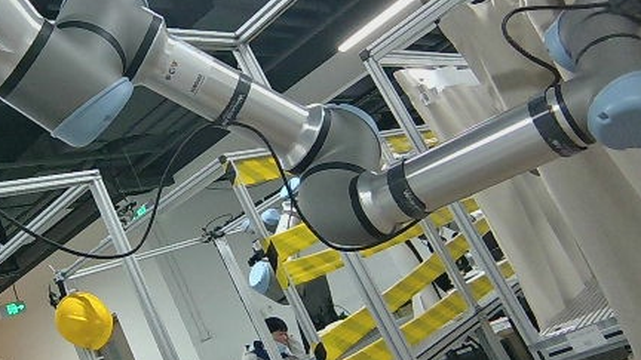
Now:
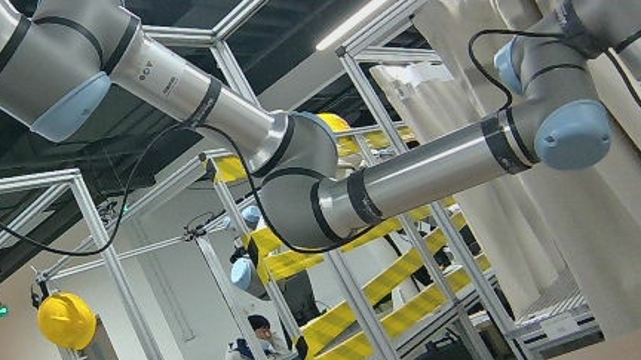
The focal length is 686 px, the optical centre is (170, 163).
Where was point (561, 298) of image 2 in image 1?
[588, 310]
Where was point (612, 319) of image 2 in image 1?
[640, 334]
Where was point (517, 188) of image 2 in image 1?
[542, 195]
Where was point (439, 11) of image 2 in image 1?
[467, 15]
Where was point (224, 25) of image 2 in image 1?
[248, 28]
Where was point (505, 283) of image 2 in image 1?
[529, 292]
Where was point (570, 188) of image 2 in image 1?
[599, 199]
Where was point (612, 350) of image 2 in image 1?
out of view
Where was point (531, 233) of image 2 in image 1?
[557, 242]
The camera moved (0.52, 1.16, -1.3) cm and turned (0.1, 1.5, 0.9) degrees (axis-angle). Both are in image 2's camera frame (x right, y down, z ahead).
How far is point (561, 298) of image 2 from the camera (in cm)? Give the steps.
Match in image 1: (588, 310)
Lens distortion: small
Corrected for the turn = (588, 310) rotated by (-0.1, -1.5, -0.9) degrees = (566, 303)
Shift in x = 566 - 561 = 5 px, too small to triangulate
Depth ≈ 191.6 cm
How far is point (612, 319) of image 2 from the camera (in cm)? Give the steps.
Match in image 1: (640, 334)
Lens distortion: small
Corrected for the turn = (640, 334) rotated by (-0.1, -1.5, -0.9) degrees = (617, 325)
Shift in y = 325 - 319 = 6 px, too small to triangulate
Depth ≈ 162.2 cm
